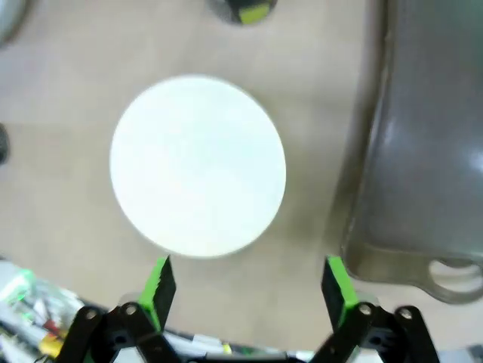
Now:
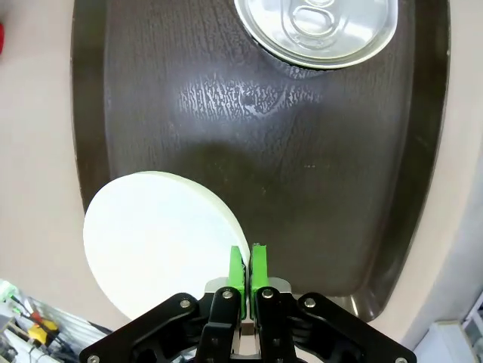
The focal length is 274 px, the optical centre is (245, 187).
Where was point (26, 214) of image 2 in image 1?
hidden
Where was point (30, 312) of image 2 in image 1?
[44, 320]
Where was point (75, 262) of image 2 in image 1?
[249, 244]
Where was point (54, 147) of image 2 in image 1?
[293, 62]
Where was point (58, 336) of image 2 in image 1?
hidden
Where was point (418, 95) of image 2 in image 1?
out of view
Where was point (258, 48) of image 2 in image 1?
out of view
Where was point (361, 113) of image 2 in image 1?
out of view
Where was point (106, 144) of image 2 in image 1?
[391, 79]
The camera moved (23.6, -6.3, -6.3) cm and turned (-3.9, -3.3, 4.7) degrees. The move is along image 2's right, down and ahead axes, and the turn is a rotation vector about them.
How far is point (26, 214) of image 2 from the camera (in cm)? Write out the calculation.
In image 1: hidden, so can't triangulate
Estimated depth ≈ 27.9 cm
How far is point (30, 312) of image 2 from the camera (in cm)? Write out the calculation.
In image 1: (44, 320)
Lens distortion: too large to triangulate
Estimated depth ≈ 59.7 cm
